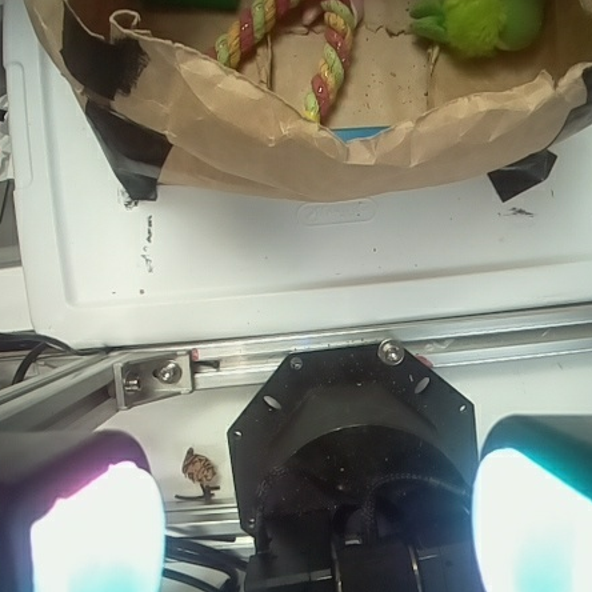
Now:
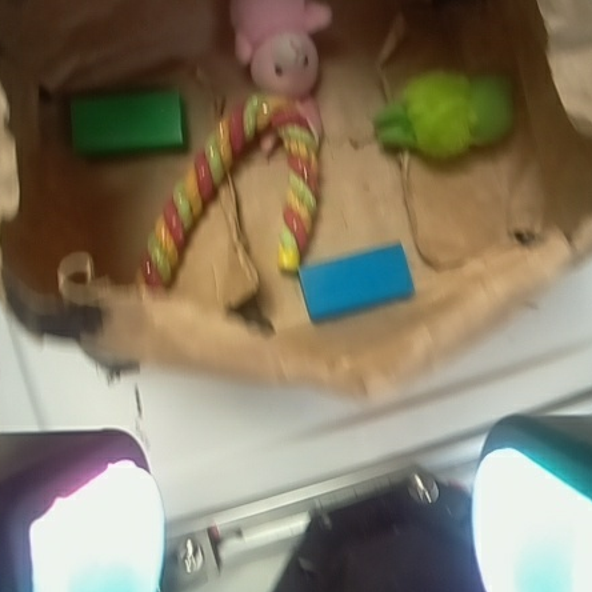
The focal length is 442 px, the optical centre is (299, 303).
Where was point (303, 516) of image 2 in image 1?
[277, 360]
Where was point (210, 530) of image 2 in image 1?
[191, 352]
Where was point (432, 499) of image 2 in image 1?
[397, 360]
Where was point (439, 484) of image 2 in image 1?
[406, 352]
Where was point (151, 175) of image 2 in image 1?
[199, 27]
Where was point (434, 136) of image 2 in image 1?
[463, 28]
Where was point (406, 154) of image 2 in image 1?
[435, 48]
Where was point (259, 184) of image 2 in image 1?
[295, 52]
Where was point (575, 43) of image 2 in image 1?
out of view
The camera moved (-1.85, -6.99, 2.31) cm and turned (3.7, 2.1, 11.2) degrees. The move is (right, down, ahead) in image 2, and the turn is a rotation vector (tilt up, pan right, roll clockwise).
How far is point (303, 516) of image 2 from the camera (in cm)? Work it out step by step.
In image 1: (277, 360)
Lens distortion: small
With the camera's turn undone = (277, 360) rotated by (-3.7, -2.1, -11.2) degrees = (275, 394)
Parallax in y = 394 - 516 = -122 px
Pixels from centre = 394 - 303 = 91 px
Depth = (focal length · move down - pixels from centre · move ahead) / parallax = (442 · (-6.99) - 91 · 2.31) / (-122) = (-3089.58 - 210.21) / (-122) = -3299.79 / (-122) = 27.0 cm
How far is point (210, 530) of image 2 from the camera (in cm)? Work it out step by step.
In image 1: (191, 352)
Lens distortion: small
With the camera's turn undone = (191, 352) rotated by (-3.7, -2.1, -11.2) degrees = (187, 404)
Parallax in y = 404 - 530 = -126 px
Pixels from centre = 404 - 303 = 101 px
Depth = (focal length · move down - pixels from centre · move ahead) / parallax = (442 · (-6.99) - 101 · 2.31) / (-126) = (-3089.58 - 233.31) / (-126) = -3322.89 / (-126) = 26.4 cm
